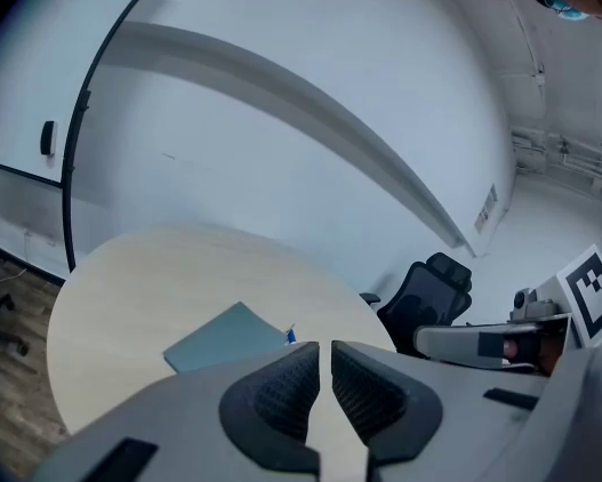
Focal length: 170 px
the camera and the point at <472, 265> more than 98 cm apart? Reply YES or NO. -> YES.
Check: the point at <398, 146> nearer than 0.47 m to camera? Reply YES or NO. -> NO.
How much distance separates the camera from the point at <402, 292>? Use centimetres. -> I'd say 128.0 cm.
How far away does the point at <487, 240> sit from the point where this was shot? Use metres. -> The depth is 1.805 m.
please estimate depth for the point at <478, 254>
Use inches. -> Its depth is about 72.1 in.
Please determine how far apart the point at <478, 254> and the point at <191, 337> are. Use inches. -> approx 129.8 in
